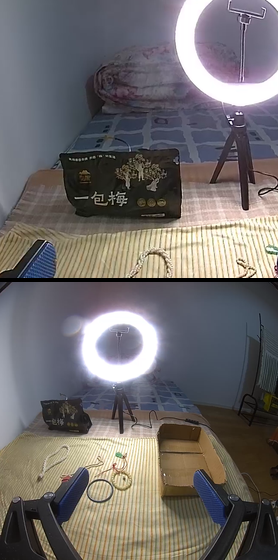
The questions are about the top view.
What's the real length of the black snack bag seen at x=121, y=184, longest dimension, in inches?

~9.4 in

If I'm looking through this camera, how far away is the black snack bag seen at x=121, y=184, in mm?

~519 mm

